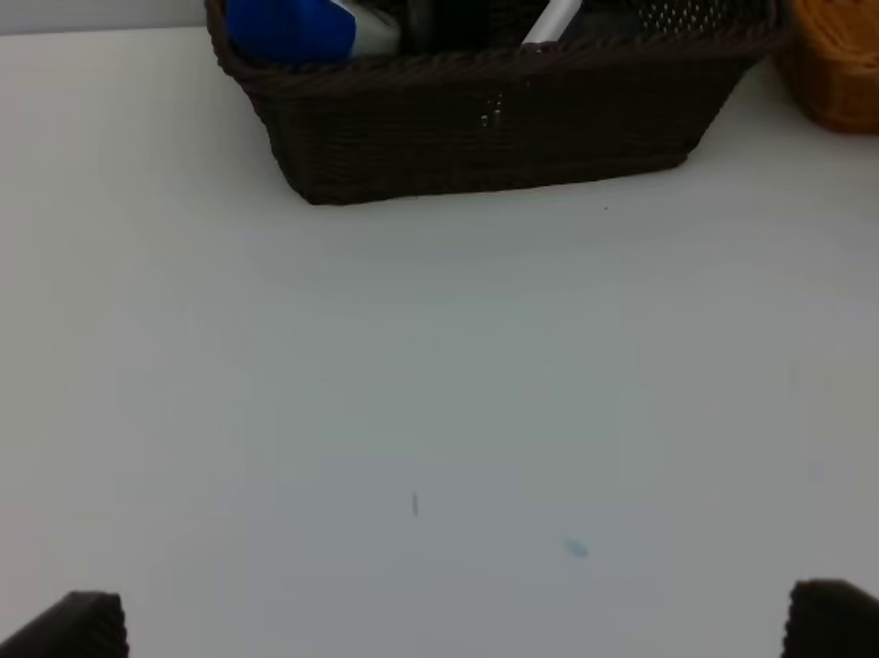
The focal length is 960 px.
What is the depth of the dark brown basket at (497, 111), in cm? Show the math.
Actual span ~ 25.2 cm
Edges: (251, 102), (725, 102)
Span in pixels = 725 - 251 = 474 px
Depth = focal length * actual span / span in pixels = 960 * 25.2 / 474 = 51.0 cm
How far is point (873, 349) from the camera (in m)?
0.487
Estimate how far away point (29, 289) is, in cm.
48.7
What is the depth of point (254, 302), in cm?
48.9
